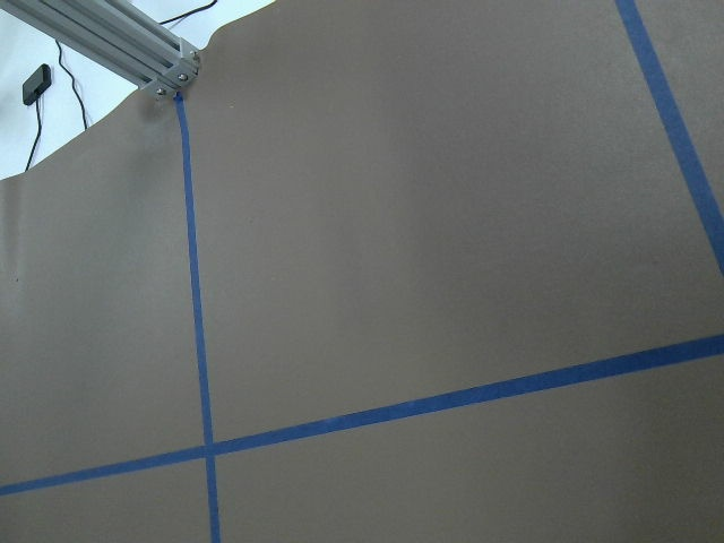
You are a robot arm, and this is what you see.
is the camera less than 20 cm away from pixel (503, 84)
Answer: Nope
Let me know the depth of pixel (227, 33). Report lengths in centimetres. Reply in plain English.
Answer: Pixel (227, 33) has a depth from the camera of 53.4 cm.
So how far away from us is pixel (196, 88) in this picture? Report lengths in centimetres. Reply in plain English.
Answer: Relative to the camera, pixel (196, 88) sits at a depth of 54.3 cm.
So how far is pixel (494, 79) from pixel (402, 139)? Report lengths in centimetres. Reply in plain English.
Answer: Pixel (494, 79) and pixel (402, 139) sit about 7.9 cm from each other.
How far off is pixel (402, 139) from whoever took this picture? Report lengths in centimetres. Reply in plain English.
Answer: From the viewpoint of this photo, pixel (402, 139) is 40.3 cm away.
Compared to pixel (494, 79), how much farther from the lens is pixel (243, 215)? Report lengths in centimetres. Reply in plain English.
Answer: Pixel (243, 215) sits deeper in the scene than pixel (494, 79), by 10.1 cm.
